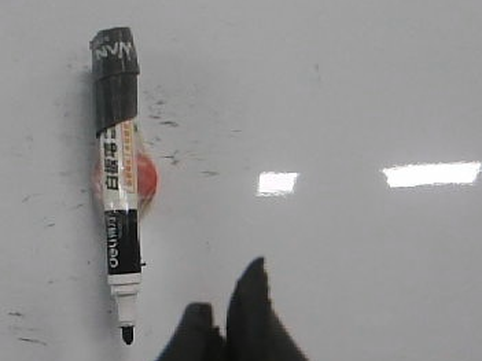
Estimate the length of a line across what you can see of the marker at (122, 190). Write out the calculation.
Real size ≈ 13.8 cm
Endpoints: (112, 29), (132, 340)
Apparent size = √((132 − 112)² + (340 − 29)²) = 312 px
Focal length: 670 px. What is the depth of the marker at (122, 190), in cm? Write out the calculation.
Depth = focal length × real size ÷ apparent size = 670 × 13.8 ÷ 312 = 29.6 cm
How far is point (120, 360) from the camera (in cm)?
31.3
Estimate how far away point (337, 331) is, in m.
0.317
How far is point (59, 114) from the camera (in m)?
0.320
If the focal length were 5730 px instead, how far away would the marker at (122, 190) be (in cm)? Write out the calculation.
Depth = focal length × real size ÷ apparent size = 5730 × 13.8 ÷ 312 = 253.4 cm
